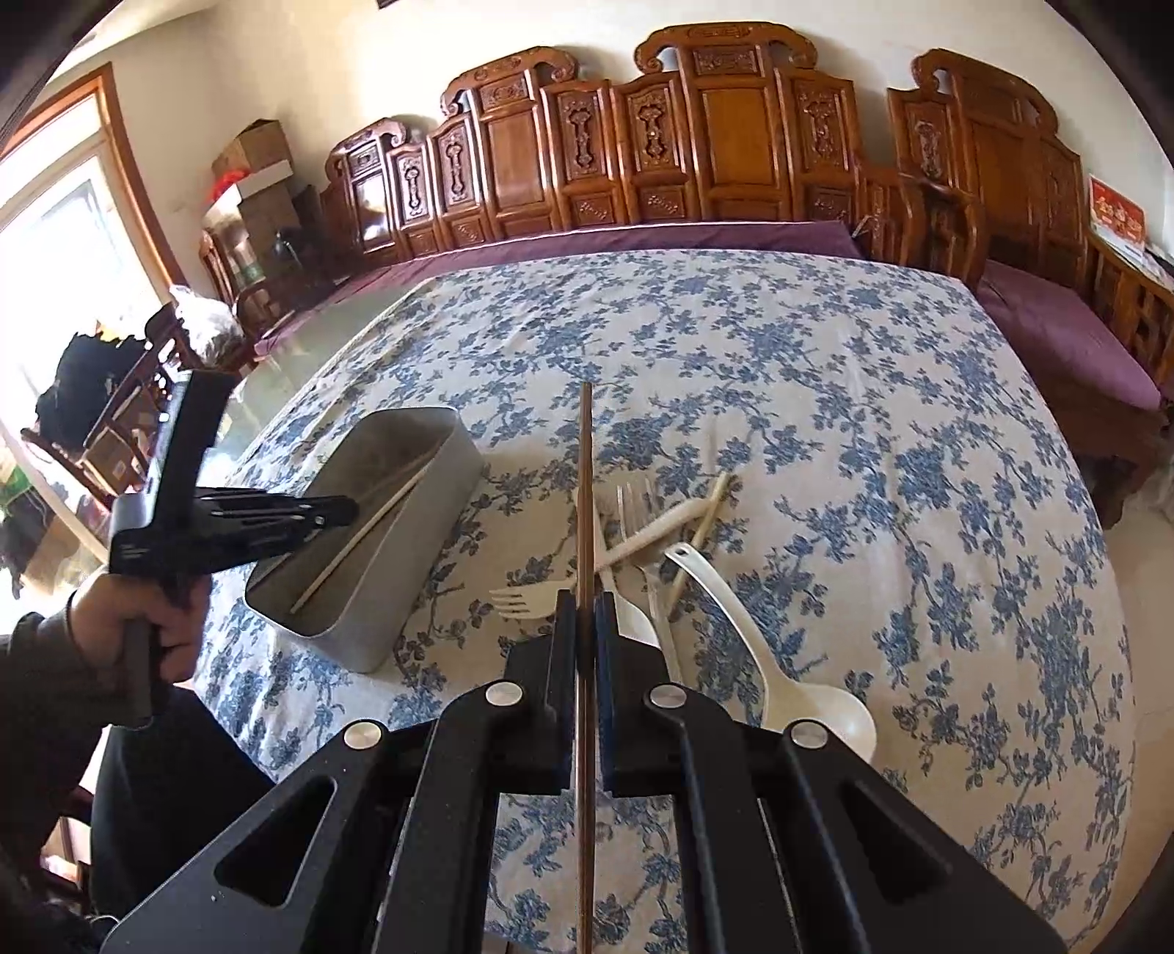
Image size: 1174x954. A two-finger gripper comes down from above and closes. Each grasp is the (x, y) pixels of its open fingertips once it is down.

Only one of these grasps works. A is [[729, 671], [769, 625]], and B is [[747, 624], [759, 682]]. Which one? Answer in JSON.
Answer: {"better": "A", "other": "too_narrow"}

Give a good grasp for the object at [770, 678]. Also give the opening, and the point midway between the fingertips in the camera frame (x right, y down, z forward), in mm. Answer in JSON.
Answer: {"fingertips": [[729, 673], [776, 632]], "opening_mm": 35, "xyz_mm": [90, 83, 218]}

